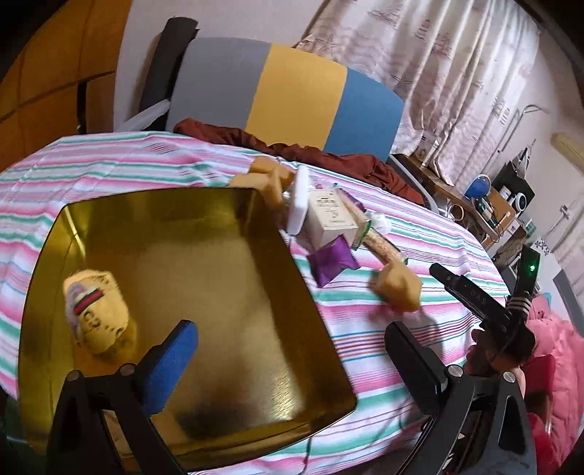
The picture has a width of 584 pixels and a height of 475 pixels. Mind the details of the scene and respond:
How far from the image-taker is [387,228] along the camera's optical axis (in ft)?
1.32

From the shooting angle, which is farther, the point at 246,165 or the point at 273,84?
the point at 273,84

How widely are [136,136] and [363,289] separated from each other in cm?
59.5

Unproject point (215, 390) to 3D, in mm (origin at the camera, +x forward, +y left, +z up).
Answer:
(162, 64, -116)

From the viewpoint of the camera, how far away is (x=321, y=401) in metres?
0.18

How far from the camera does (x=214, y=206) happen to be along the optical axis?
0.924 feet

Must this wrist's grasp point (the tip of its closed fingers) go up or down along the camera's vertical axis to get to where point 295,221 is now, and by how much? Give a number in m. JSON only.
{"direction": "up", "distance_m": 0.081}

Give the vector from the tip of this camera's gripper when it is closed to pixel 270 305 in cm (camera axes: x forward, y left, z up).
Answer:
(10.7, 2.1, -1.8)

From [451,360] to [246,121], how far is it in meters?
1.05

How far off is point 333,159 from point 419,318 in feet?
1.47

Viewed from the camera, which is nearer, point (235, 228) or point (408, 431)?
point (408, 431)

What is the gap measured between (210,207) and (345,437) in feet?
1.02

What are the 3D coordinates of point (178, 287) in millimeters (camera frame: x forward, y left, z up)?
(215, 118, -33)

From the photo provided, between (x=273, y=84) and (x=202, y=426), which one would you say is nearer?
(x=202, y=426)

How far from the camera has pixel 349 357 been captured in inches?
8.82

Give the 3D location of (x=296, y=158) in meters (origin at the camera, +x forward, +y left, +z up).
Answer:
(0.527, -0.017, 0.244)

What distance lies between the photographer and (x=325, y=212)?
30.8 cm

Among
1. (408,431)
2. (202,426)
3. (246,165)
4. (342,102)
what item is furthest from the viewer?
(342,102)

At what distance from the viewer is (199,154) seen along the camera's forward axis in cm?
39.6

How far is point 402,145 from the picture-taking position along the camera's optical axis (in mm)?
1161

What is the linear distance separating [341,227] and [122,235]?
29.1cm

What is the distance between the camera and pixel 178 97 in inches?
28.00

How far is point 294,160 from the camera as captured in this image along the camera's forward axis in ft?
1.74

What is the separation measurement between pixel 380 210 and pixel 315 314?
39.6 cm

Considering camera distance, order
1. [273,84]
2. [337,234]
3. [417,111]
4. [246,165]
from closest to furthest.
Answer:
[337,234]
[246,165]
[273,84]
[417,111]

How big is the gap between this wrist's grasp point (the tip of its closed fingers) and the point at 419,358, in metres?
0.08

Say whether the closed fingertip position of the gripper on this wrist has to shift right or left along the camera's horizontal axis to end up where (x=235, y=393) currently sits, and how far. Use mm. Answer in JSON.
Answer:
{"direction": "left", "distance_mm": 48}
